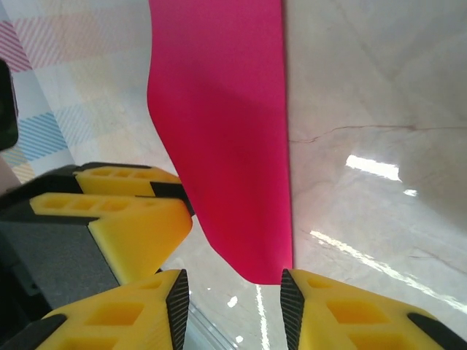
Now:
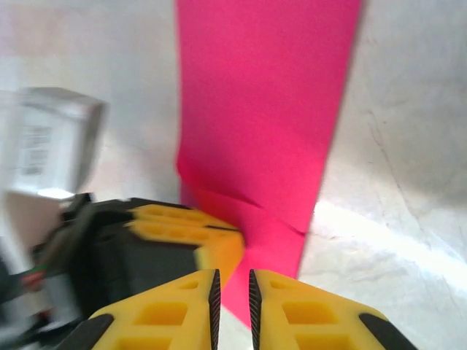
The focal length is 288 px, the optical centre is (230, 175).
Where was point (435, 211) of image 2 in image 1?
[409, 62]
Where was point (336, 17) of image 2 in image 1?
out of view
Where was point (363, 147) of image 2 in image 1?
[317, 13]
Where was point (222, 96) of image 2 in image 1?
[187, 16]
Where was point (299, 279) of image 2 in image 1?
[296, 201]
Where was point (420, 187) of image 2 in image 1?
[386, 37]
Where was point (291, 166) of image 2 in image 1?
[259, 69]
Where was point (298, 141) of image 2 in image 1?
[258, 35]
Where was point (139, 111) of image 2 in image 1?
[134, 66]
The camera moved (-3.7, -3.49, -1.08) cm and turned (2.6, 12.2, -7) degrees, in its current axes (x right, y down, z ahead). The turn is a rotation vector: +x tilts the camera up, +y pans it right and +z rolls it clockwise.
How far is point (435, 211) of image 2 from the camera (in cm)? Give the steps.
Match in image 1: (409, 62)
Lens distortion: small
With the camera's turn undone = (409, 62) rotated by (-2.6, -12.2, 7) degrees = (341, 104)
Disparity in y = 104 - 211 = -107 px
Pixels from centre = 104 - 175 = -71 px
Depth = (focal length × move down - pixels from centre × move ahead) / disparity = (288 × (-3.49) - (-71) × (-1.08)) / (-107) = (-1005.12 - 76.68) / (-107) = -1081.8 / (-107) = 10.1 cm
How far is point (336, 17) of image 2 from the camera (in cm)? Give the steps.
Match in image 1: out of view, so can't triangulate
Estimated depth ≈ 10.1 cm
